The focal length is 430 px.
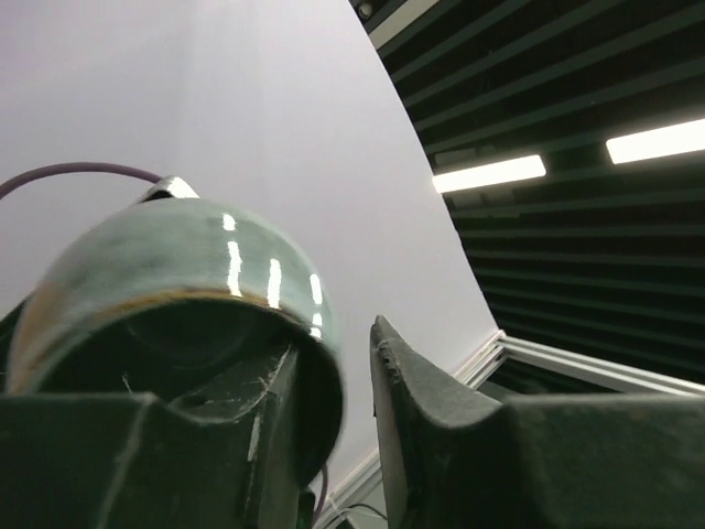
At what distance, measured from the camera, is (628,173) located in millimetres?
1747

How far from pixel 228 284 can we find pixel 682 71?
5.832 feet

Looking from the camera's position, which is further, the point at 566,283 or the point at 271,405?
the point at 566,283

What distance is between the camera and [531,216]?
89.47 inches

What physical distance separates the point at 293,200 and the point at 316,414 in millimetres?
558

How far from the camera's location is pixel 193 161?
1.966 feet

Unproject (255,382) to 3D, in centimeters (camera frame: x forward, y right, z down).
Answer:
(8.6, -1.8, 2.3)

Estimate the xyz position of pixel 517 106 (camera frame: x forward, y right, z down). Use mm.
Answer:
(1911, 770, -718)

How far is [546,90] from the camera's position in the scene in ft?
5.76

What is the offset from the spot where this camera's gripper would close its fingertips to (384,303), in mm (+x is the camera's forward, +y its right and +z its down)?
(606, 72, 44)

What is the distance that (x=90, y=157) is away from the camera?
55.0 centimetres

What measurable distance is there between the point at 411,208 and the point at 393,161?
8.9 cm

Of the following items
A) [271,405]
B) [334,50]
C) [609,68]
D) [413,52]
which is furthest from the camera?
[413,52]

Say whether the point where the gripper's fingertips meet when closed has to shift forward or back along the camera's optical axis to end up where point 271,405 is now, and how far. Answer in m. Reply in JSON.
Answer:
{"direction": "back", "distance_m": 0.068}

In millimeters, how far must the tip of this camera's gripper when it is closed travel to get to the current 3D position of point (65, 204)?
537

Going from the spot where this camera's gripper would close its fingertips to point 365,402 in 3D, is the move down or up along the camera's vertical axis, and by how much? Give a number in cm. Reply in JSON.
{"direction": "down", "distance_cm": 21.8}

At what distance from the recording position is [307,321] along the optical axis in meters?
0.12

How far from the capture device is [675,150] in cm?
150.5

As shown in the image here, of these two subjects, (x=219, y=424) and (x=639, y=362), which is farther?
(x=639, y=362)

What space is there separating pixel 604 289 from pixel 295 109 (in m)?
2.08

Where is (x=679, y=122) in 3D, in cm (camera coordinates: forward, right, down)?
(145.9, 114.5, -49.4)

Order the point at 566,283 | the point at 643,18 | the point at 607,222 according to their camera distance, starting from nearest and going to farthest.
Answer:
the point at 643,18, the point at 607,222, the point at 566,283

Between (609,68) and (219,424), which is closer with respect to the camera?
(219,424)

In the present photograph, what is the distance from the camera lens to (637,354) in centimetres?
220.4

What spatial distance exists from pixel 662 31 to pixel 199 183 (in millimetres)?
1511

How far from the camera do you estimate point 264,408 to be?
0.08 meters

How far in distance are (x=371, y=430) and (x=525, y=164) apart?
1.71 meters
